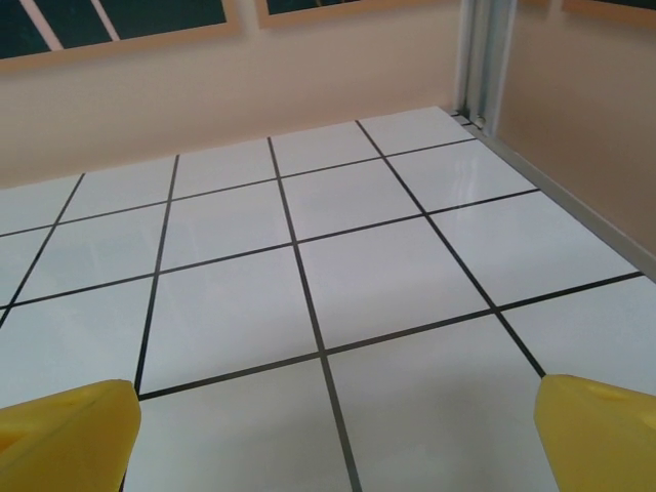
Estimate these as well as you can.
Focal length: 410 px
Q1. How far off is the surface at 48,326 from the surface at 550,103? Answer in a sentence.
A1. The surface at 550,103 and the surface at 48,326 are 45.1 cm apart.

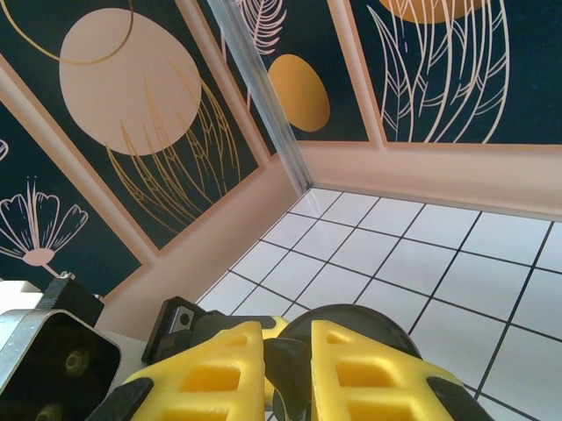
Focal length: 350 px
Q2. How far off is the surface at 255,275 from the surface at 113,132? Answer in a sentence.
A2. The surface at 113,132 and the surface at 255,275 are 38.2 cm apart.

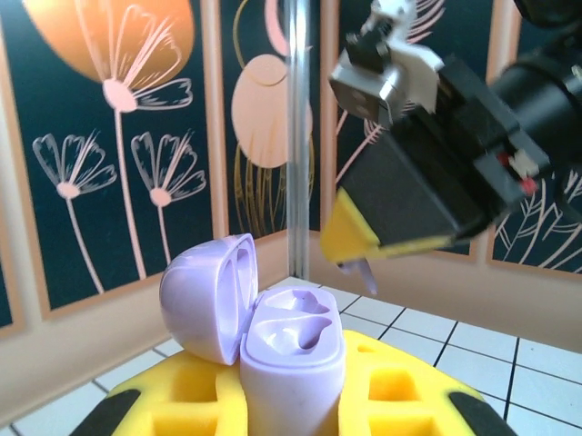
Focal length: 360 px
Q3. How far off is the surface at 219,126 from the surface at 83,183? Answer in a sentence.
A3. The surface at 83,183 and the surface at 219,126 are 28.3 cm apart.

